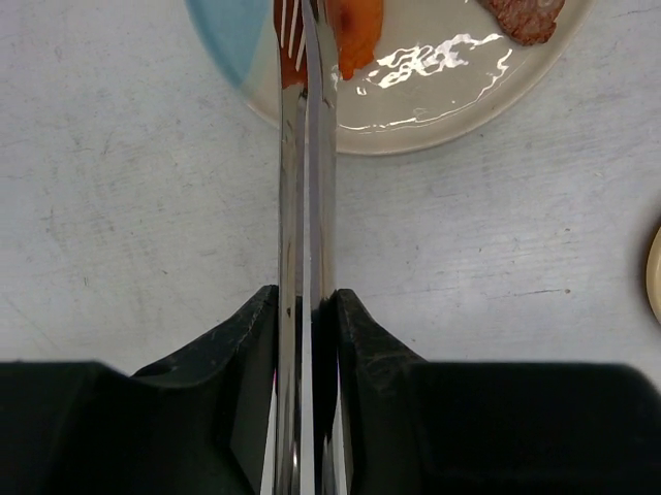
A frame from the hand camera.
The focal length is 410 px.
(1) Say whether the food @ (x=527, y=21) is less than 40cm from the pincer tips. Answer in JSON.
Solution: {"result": true}
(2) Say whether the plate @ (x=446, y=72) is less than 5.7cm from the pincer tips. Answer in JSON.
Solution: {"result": false}
